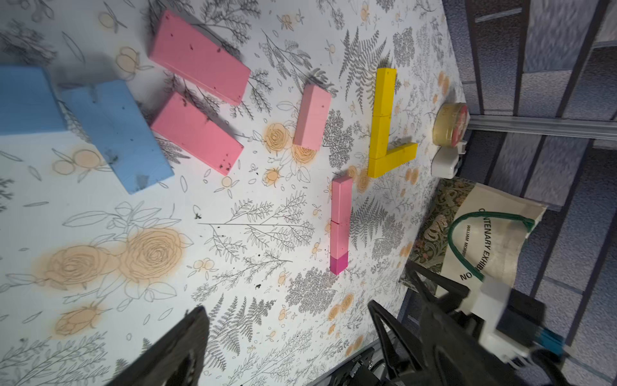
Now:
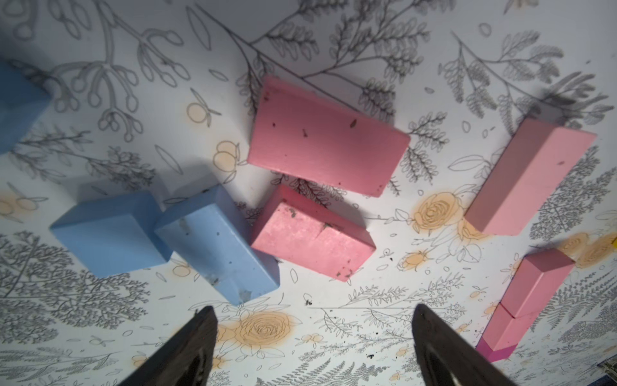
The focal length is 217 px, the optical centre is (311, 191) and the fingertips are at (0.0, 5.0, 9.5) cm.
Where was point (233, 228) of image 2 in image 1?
[137, 107]
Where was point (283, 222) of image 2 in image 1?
[177, 108]
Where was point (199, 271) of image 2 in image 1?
[98, 148]
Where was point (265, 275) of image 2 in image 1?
[162, 159]
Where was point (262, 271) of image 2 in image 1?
[160, 154]
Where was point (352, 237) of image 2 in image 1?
[227, 134]
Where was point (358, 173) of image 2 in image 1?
[225, 84]
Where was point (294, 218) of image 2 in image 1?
[186, 107]
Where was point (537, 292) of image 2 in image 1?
[342, 200]
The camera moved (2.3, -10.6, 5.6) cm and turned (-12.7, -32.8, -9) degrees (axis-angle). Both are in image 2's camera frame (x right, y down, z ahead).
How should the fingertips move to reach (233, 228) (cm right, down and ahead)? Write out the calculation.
In image 1: (137, 107)
Lens distortion: small
With the camera's turn undone = (137, 107) rotated by (12.7, 32.8, 9) degrees = (296, 57)
Parallax in y = 57 - 228 = -171 px
Pixels from centre = 57 - 191 = -134 px
Depth = (focal length · move down - pixels from centre · move ahead) / parallax = (217 · (-10.6) - (-134) · 5.6) / (-171) = (-2300.2 - (-750.4)) / (-171) = -1549.8 / (-171) = 9.1 cm
Right of the camera = (x - centre x) · depth / focal length = (233 - 311) · 9.1 / 217 = -3.3 cm
Down from the camera = (y - centre y) · depth / focal length = (228 - 191) · 9.1 / 217 = 1.6 cm
Offset = (right, down, depth) - fingertips = (-3.3, 1.6, 9.1) - (0.0, 5.0, 9.5) = (-3.3, -3.4, -0.4) cm
Between the fingers? no
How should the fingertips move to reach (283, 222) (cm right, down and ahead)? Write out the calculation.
In image 1: (177, 108)
Lens distortion: small
With the camera's turn undone = (177, 108) rotated by (12.7, 32.8, 9) degrees = (326, 53)
Parallax in y = 53 - 222 = -169 px
Pixels from centre = 53 - 191 = -138 px
Depth = (focal length · move down - pixels from centre · move ahead) / parallax = (217 · (-10.6) - (-138) · 5.6) / (-169) = (-2300.2 - (-772.8)) / (-169) = -1527.4 / (-169) = 9.0 cm
Right of the camera = (x - centre x) · depth / focal length = (283 - 311) · 9.0 / 217 = -1.2 cm
Down from the camera = (y - centre y) · depth / focal length = (222 - 191) · 9.0 / 217 = 1.3 cm
Offset = (right, down, depth) - fingertips = (-1.2, 1.3, 9.0) - (0.0, 5.0, 9.5) = (-1.2, -3.7, -0.5) cm
Between the fingers? no
